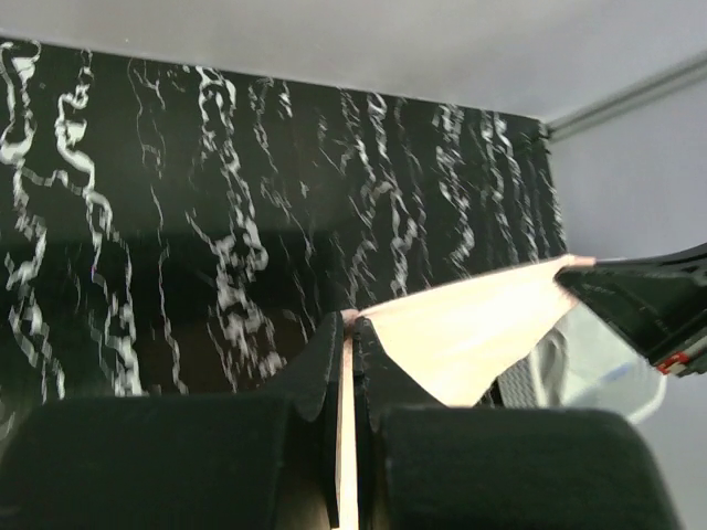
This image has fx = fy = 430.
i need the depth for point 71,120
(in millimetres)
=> About 373 mm
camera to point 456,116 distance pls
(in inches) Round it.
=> About 26 in
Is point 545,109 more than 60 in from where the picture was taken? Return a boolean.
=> False
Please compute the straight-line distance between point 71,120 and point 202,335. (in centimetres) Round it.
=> About 22 cm
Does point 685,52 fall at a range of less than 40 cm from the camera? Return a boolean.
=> False
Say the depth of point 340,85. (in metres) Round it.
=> About 0.54 m
